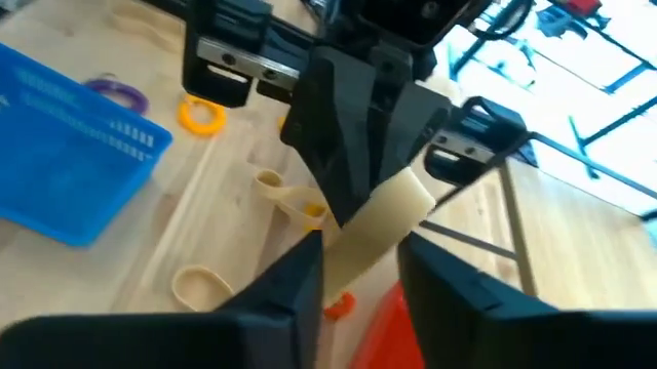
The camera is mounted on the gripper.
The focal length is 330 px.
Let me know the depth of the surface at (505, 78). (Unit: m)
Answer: 3.088 m.
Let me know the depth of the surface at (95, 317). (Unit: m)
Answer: 0.035 m.
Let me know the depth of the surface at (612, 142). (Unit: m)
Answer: 2.808 m.
